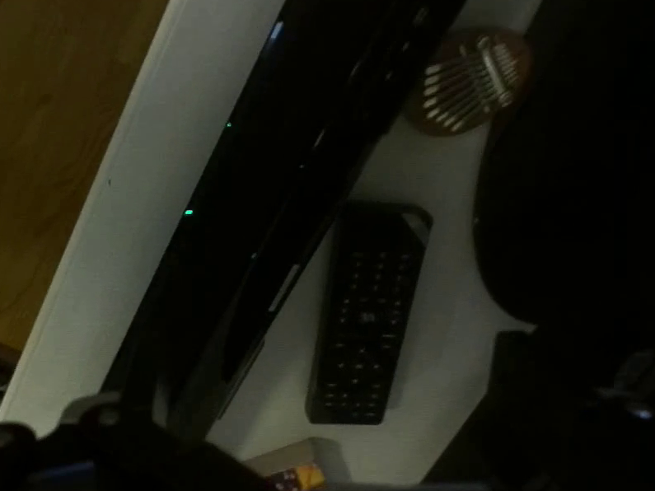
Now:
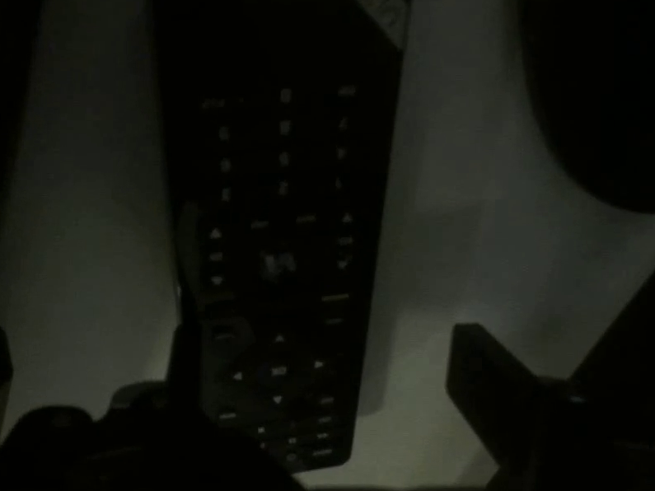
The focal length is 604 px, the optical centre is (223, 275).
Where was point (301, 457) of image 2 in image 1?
[359, 415]
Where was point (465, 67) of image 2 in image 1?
[446, 243]
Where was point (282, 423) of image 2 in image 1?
[355, 393]
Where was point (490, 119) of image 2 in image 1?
[455, 264]
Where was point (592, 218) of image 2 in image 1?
[501, 314]
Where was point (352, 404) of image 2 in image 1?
[384, 383]
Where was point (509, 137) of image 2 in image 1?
[463, 273]
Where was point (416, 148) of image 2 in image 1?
[424, 272]
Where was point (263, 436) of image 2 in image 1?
[345, 398]
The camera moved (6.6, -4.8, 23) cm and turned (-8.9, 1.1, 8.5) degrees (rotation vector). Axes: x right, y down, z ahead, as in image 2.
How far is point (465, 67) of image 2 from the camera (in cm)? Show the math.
Same point in image 1: (446, 243)
Lens distortion: small
With the camera's turn undone = (446, 243) rotated by (8.9, -1.1, -8.5) degrees = (424, 116)
Shift in y = 116 - 67 = 49 px
Pixels from centre = 116 - 275 = -159 px
Depth = (focal length × move down - pixels from centre × move ahead) / shift = (604 × (-4.8) - (-159) × 23) / 49 = (-2899.2 - (-3657)) / 49 = 757.8 / 49 = 15.5 cm
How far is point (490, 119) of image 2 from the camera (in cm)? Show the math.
Same point in image 1: (455, 264)
Lens distortion: small
With the camera's turn undone = (455, 264) rotated by (8.9, -1.1, -8.5) degrees = (435, 136)
Shift in x = 435 - 490 = -55 px
Pixels from centre = 435 - 223 = 212 px
Depth = (focal length × move right - pixels from centre × move ahead) / shift = (604 × 6.6 - 212 × 23) / (-55) = (3986.4 - 4876) / (-55) = -889.6 / (-55) = 16.2 cm
